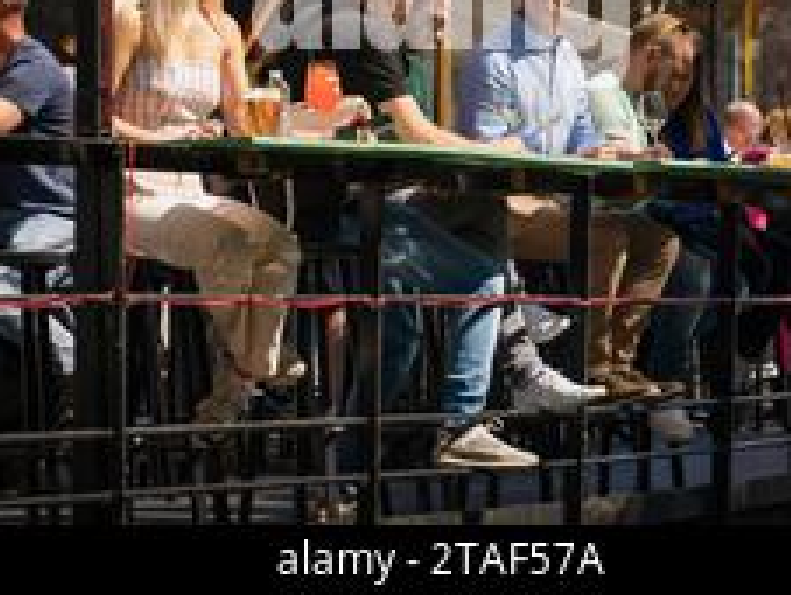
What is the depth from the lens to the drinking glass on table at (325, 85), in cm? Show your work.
Opposite edges: (323, 59), (323, 112)
Actual size across the view ~ 13.5 cm
Size in pixels = 112 - 59 = 53 px
Focal length ~ 4920 px
Distance from the camera = focal length * actual size / size in pixels = 4920 * 13.5 / 53 = 1253.2 cm
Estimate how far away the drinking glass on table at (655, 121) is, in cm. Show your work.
Opposite edges: (652, 90), (656, 145)
Actual size across the view ~ 16.7 cm
Size in pixels = sqrt((656 - 652)**2 + (145 - 90)**2) = 55 px
Distance from the camera = focal length * actual size / size in pixels = 4920 * 16.7 / 55 = 1493.9 cm
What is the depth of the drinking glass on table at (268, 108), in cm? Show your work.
Opposite edges: (265, 86), (265, 135)
Actual size across the view ~ 11.7 cm
Size in pixels = 135 - 86 = 49 px
Distance from the camera = focal length * actual size / size in pixels = 4920 * 11.7 / 49 = 1174.8 cm
